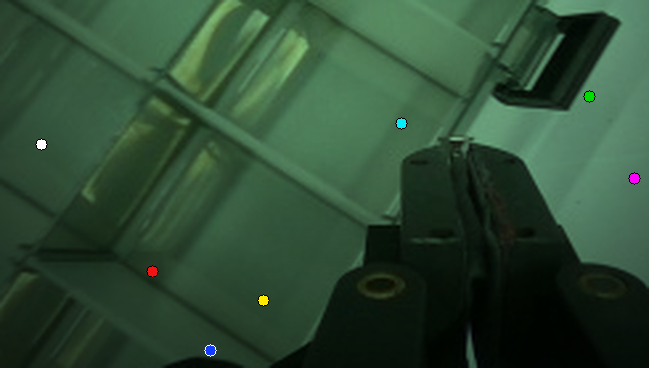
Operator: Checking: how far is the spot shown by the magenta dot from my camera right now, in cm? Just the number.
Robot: 16.5
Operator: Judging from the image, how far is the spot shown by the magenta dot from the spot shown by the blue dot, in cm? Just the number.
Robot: 13.1
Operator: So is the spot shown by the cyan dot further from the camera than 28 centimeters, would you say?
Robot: No.
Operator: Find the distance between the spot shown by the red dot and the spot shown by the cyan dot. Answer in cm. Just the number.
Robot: 8.4
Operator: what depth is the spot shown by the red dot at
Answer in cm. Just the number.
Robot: 17.3
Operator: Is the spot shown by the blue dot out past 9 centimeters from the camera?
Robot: Yes.
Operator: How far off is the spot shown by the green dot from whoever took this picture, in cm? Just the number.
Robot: 16.9
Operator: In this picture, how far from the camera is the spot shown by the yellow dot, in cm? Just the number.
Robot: 16.9
